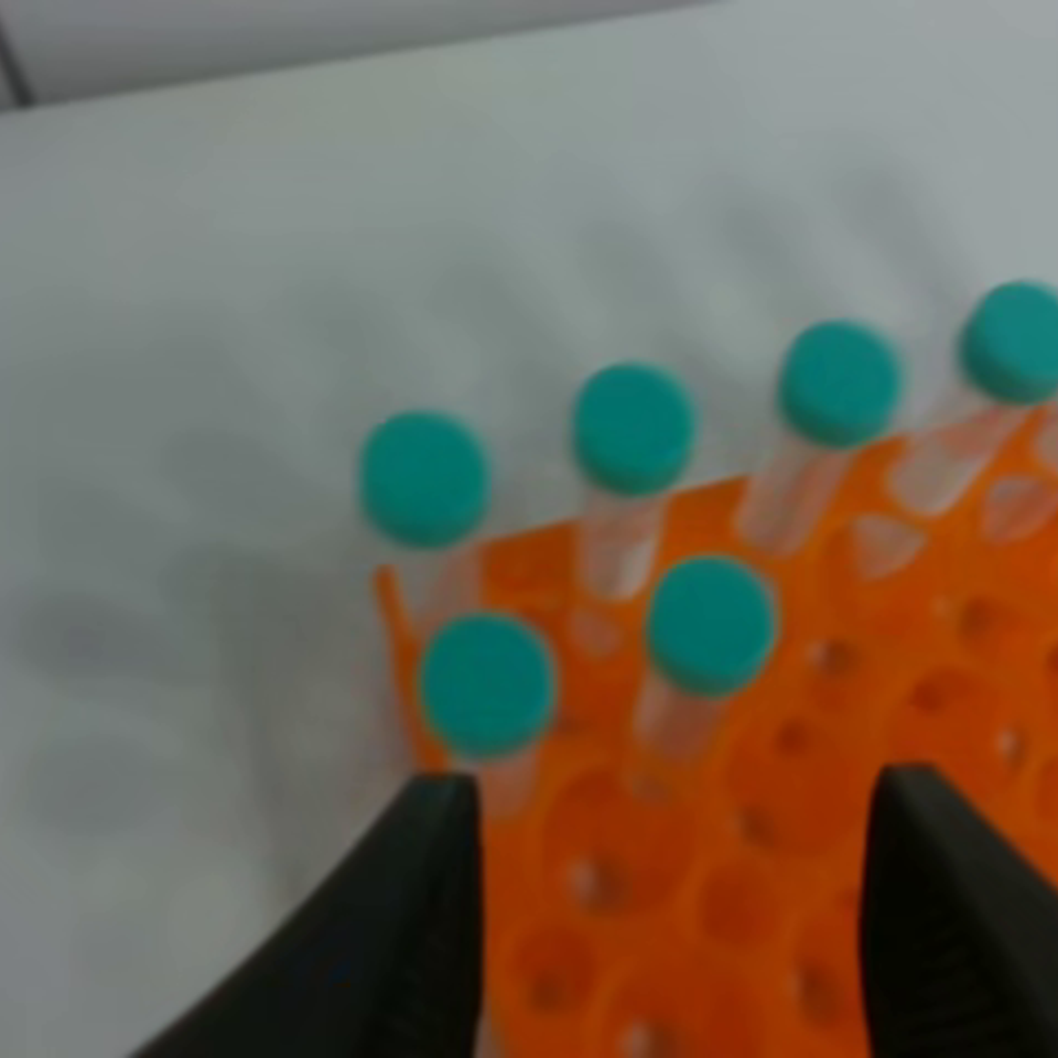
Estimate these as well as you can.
Set the gripper width for the cap at (424, 479): how wide is it? Roughly is fine. Reply in plain English. -> Close to 2 centimeters.
Please tell me the depth of the cap at (424, 479) as seen from the camera. Roughly is fine. Reply in plain English. -> 20 centimeters, roughly.
